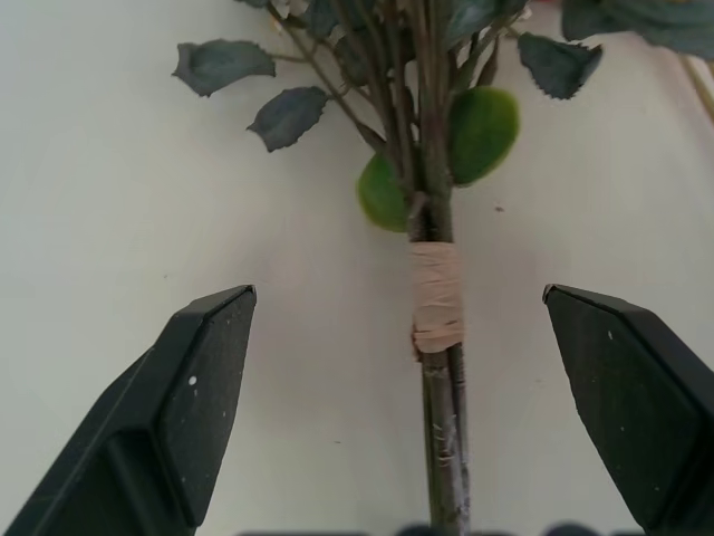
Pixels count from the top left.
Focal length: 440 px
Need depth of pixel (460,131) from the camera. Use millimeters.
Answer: 114 millimeters.
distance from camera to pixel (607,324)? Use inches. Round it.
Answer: 3 inches.
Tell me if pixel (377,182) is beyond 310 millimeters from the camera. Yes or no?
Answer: No.
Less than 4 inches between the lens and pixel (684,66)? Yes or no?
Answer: No.
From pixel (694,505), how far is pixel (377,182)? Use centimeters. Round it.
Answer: 10 centimeters.
